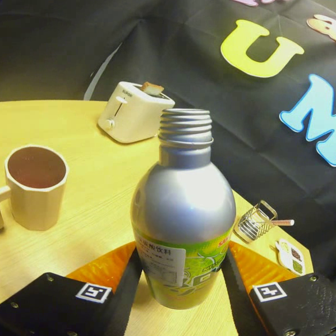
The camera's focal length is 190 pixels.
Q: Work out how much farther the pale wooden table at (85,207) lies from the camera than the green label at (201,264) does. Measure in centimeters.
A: Around 22.3 cm.
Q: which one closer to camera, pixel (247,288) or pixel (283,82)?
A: Pixel (247,288).
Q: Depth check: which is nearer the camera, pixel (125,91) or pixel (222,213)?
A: Pixel (222,213).
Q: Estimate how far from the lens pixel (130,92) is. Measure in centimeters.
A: Around 47.0 cm.
